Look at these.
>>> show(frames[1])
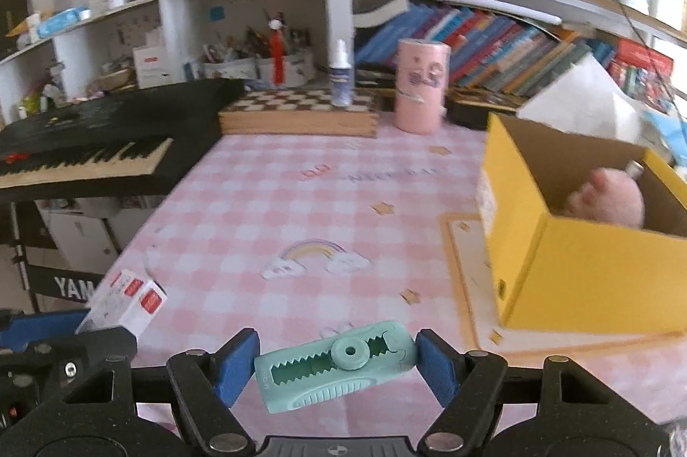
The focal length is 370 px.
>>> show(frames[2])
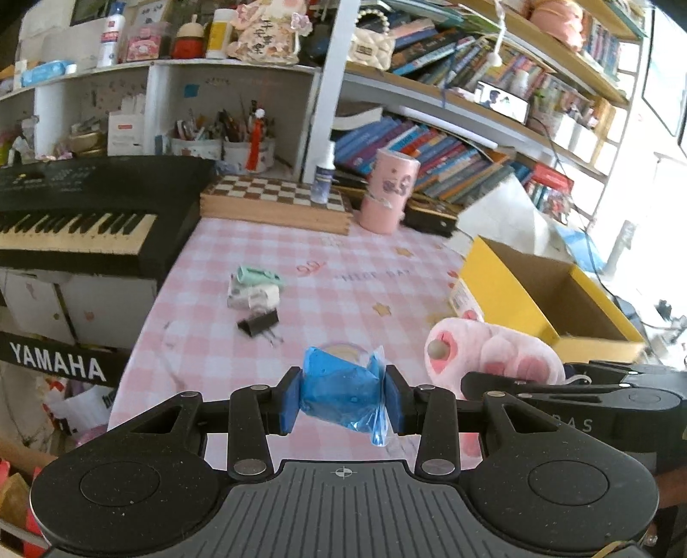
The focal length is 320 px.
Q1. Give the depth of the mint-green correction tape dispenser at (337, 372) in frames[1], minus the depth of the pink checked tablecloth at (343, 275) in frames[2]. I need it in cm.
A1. -35.9cm

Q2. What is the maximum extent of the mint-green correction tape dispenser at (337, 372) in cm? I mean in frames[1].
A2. 5.5cm

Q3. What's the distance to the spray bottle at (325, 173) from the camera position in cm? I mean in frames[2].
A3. 53.3cm

